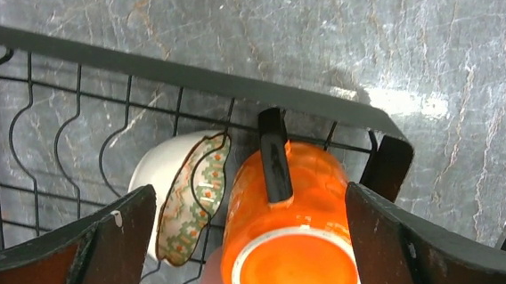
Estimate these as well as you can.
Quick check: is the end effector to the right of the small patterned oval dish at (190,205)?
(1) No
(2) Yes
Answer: (2) Yes
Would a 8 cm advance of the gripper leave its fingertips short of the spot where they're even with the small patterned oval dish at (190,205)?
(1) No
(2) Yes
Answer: (1) No
